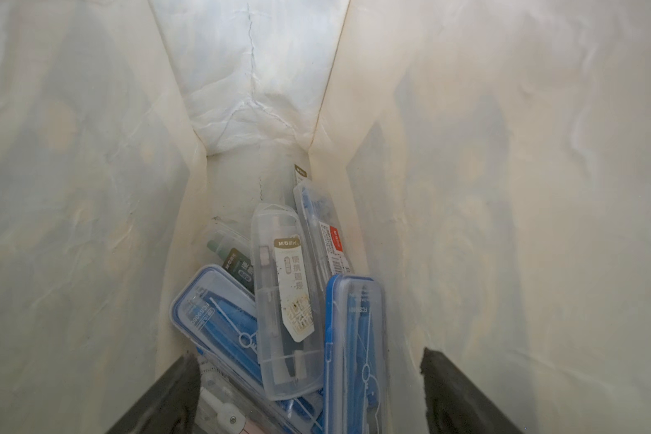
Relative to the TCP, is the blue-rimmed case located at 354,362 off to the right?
Yes
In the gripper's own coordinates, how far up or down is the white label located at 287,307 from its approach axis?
Down: 5.9 cm
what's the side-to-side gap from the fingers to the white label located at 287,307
Left: 1.6 cm
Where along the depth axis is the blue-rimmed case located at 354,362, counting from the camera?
~18.7 cm
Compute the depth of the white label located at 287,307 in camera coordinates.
~19.8 cm
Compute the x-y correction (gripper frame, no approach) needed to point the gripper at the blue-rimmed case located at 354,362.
Right: 3.0 cm, down: 8.2 cm
